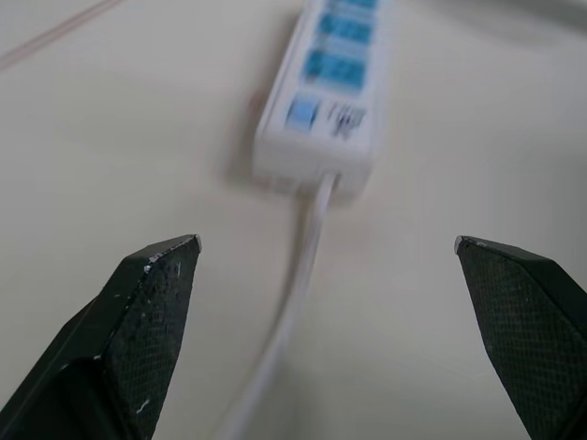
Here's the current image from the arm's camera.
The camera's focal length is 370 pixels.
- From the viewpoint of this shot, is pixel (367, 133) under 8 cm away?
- no
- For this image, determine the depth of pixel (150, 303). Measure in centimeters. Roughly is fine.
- 7 cm
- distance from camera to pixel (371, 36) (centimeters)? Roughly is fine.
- 20 cm
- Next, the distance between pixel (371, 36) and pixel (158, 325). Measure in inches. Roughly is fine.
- 8 in
